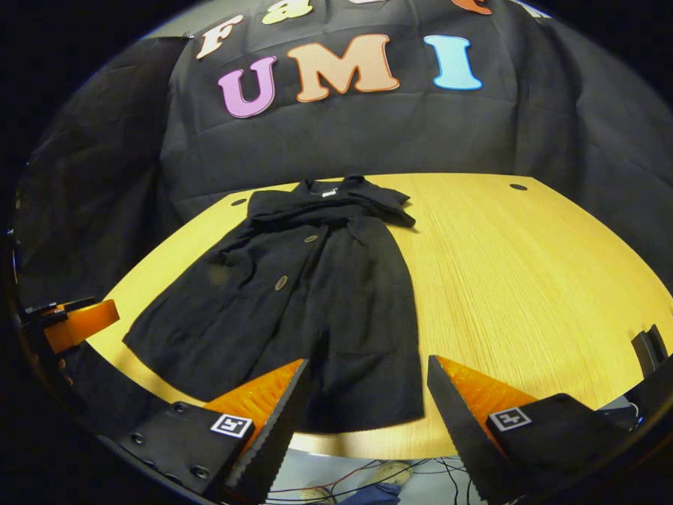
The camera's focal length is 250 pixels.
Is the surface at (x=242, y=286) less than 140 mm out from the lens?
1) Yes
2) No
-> 2
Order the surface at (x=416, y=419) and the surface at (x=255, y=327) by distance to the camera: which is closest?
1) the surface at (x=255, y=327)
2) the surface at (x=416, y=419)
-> 2
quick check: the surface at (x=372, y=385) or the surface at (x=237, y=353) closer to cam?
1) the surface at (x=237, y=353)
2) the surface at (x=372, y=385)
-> 2
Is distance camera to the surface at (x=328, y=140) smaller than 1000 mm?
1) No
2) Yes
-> 2
